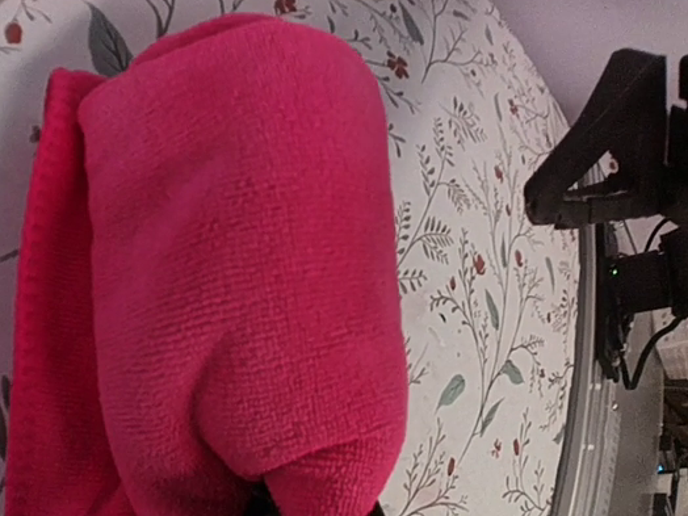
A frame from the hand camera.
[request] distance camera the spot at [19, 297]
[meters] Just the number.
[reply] 0.082
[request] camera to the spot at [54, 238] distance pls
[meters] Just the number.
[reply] 0.086
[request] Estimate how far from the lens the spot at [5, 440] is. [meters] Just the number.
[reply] 0.077
